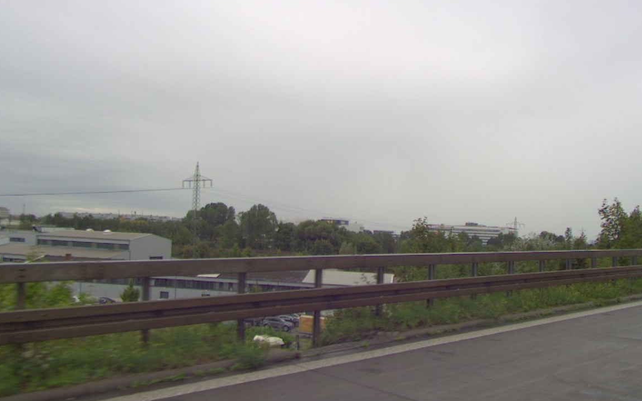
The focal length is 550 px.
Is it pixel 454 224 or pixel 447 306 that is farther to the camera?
pixel 454 224

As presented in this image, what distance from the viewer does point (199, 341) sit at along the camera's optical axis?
181ft

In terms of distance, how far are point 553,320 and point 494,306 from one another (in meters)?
0.99

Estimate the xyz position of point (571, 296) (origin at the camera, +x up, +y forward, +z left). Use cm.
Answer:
(-199, 1179, -540)

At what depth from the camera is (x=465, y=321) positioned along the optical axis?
899 cm

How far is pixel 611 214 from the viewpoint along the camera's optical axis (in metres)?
25.7

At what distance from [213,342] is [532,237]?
1710 inches

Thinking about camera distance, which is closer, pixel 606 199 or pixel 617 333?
pixel 617 333

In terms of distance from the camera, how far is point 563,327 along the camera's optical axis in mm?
8742

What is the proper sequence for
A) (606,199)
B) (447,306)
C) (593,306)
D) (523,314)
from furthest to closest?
(606,199), (593,306), (523,314), (447,306)

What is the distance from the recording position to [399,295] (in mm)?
8620

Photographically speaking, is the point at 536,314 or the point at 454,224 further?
the point at 454,224

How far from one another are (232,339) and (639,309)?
39541 millimetres

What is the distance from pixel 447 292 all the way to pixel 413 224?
1574 centimetres

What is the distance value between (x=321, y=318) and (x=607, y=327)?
4714 mm

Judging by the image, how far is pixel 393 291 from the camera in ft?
28.3

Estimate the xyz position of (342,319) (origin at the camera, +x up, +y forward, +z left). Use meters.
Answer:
(-1.84, 8.79, -0.36)

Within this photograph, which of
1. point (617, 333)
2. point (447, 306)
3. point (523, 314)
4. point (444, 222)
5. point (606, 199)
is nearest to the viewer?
point (617, 333)

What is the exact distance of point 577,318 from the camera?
9879 mm

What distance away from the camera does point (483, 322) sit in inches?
360

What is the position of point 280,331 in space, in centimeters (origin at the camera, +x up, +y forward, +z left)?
(-1310, 5659, 409)

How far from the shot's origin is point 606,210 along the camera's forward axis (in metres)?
27.0

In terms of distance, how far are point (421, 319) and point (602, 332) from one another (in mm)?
2736
